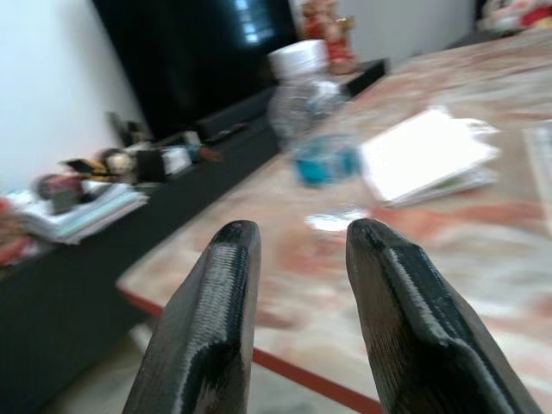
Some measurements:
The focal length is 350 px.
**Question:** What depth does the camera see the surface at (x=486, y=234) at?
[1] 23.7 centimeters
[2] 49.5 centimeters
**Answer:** 1

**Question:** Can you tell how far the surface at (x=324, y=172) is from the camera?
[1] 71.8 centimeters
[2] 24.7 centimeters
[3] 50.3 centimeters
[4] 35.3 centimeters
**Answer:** 2

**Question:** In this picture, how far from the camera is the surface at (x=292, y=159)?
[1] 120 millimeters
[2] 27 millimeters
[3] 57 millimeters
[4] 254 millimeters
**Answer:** 4

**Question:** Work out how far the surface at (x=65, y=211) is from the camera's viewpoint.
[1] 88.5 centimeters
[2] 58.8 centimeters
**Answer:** 1

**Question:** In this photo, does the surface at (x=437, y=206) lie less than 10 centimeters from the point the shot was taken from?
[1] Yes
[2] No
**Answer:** 2

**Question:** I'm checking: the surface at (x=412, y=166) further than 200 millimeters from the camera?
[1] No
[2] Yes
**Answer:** 2

